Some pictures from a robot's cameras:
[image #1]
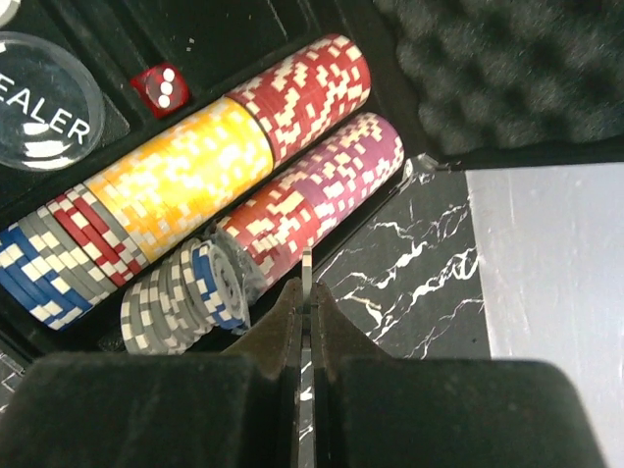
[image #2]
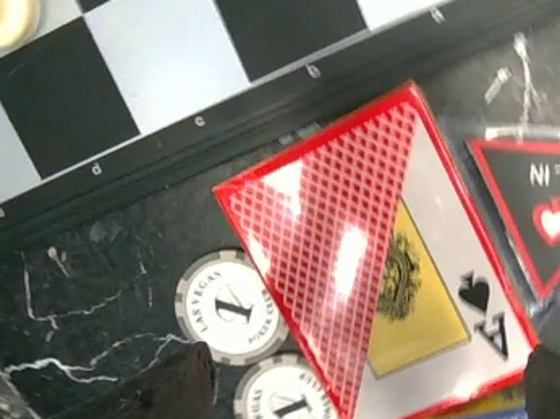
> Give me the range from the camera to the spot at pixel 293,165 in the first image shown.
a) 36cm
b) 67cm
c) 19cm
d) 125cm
c)
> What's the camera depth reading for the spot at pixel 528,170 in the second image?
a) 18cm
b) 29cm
a)
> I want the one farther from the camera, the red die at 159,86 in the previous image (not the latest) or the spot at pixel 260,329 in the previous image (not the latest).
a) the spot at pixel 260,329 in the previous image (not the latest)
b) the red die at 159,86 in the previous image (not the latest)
b)
